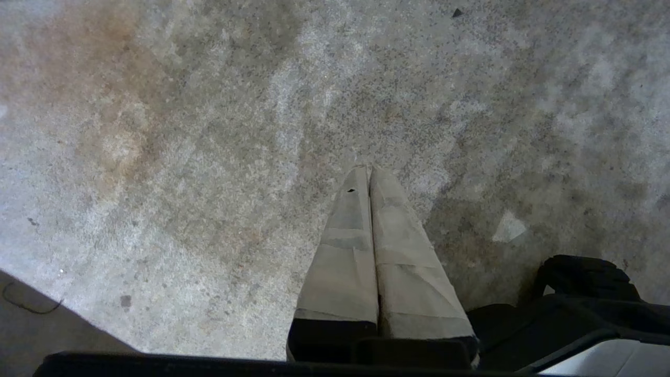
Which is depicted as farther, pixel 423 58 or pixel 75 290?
pixel 75 290

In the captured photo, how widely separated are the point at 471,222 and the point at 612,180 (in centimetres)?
21.4

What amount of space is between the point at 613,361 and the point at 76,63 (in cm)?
72.5

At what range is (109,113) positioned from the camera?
0.504 metres

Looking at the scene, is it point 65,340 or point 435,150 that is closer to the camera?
point 435,150

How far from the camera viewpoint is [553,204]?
1.673 feet

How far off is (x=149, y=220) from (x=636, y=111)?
740 mm

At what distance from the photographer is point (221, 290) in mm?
550

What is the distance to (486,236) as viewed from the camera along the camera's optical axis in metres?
0.523

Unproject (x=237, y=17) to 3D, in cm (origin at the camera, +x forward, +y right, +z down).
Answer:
(47.5, -13.6, -24.9)

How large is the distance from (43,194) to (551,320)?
0.708 m

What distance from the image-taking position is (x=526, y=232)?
0.520 m

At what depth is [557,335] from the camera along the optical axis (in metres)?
0.306

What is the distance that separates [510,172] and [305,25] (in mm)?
366

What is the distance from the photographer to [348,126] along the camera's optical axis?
49.8cm

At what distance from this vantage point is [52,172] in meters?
0.525

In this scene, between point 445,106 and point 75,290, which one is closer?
point 445,106

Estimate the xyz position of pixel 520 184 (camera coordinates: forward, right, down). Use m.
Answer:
(0.506, 0.278, -0.014)

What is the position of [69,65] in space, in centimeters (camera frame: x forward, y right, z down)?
(49.4, -38.5, -18.9)

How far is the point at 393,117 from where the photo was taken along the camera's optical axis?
0.493 metres

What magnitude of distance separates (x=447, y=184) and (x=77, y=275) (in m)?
0.613
